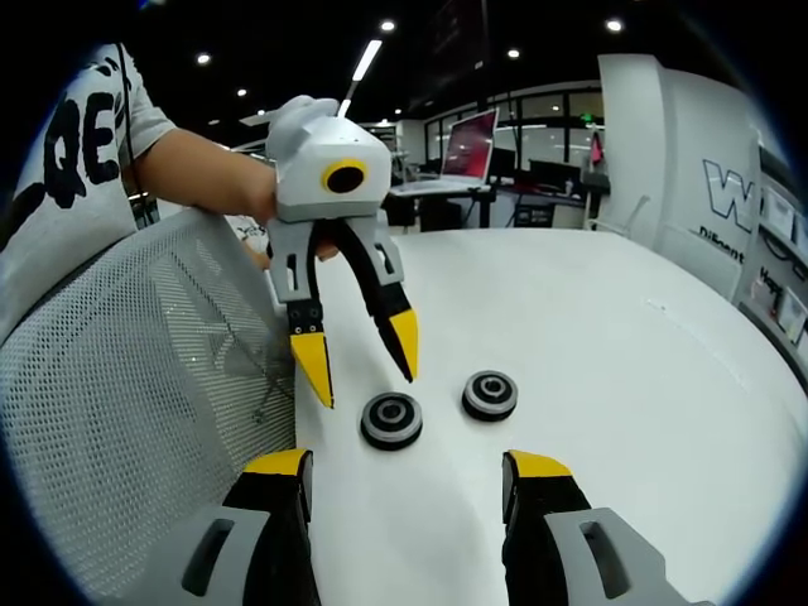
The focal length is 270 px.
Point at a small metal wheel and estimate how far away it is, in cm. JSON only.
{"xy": [392, 415], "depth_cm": 17.4}
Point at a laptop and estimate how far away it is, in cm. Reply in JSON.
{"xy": [470, 148], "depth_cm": 66.3}
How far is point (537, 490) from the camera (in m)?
0.062
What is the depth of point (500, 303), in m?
0.333
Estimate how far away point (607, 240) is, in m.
0.705
